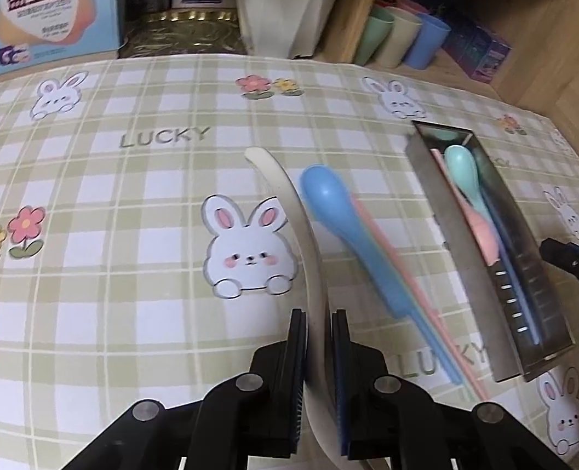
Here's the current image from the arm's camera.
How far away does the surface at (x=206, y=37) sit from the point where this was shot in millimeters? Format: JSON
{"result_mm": 491}
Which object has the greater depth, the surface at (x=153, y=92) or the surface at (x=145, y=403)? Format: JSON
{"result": "surface at (x=153, y=92)"}
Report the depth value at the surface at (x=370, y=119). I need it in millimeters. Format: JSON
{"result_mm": 390}
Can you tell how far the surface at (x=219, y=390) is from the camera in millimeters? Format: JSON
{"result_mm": 77}
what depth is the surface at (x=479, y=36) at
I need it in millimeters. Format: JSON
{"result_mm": 557}
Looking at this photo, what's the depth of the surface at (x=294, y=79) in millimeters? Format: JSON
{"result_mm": 410}
